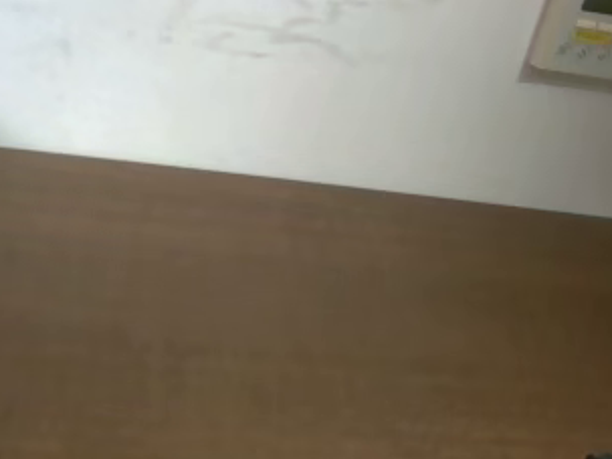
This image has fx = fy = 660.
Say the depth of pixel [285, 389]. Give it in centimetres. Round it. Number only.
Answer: 37
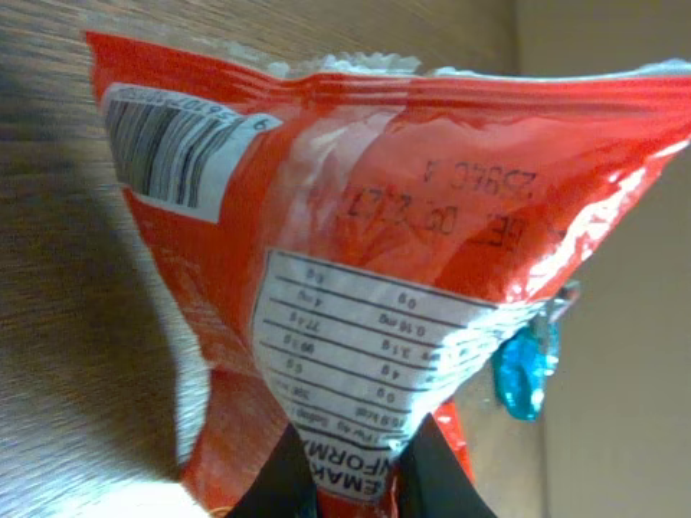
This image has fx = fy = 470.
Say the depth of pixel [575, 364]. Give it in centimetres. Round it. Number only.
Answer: 58
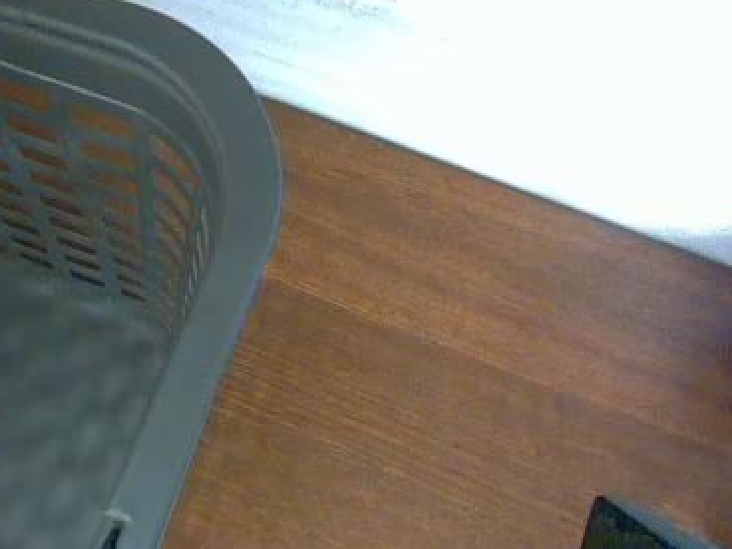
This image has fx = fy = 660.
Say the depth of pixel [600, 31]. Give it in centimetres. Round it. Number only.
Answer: 41
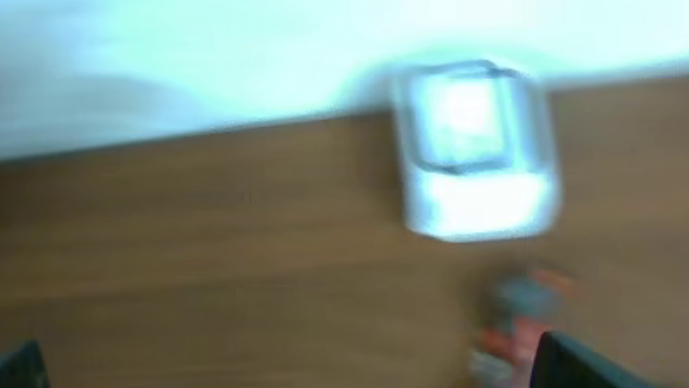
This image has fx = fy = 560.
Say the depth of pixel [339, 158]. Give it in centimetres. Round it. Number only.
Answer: 51
